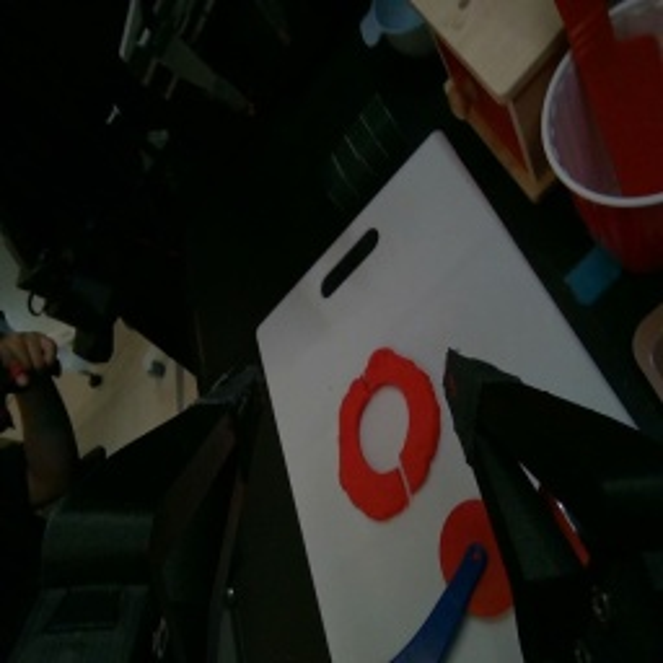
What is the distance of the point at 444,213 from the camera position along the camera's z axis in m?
0.413

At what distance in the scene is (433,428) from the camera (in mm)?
351

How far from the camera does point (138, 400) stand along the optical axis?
2079 mm

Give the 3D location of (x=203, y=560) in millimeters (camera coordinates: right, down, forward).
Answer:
(-34, 45, 105)

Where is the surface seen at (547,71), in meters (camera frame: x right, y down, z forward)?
(0.154, -0.139, 0.289)

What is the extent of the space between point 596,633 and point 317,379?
38.0 cm

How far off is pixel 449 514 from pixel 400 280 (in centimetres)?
17.9

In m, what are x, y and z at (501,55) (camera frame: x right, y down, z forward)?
(0.124, -0.152, 0.298)

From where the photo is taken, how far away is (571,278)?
323 millimetres

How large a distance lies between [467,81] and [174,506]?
39.8 cm

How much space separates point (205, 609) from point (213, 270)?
0.582 m

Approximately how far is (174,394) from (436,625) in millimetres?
1798

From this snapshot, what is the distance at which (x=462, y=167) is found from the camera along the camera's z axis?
1.367ft

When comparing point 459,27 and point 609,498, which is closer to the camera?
point 609,498

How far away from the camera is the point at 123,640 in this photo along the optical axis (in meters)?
0.065

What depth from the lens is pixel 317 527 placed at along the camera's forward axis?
1.298 ft

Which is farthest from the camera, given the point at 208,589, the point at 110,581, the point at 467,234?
the point at 467,234

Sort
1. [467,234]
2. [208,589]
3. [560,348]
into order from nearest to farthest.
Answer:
1. [208,589]
2. [560,348]
3. [467,234]

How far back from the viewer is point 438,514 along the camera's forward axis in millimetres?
331

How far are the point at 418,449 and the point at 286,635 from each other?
0.607 ft

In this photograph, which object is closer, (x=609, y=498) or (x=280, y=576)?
(x=609, y=498)

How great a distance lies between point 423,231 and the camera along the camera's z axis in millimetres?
423
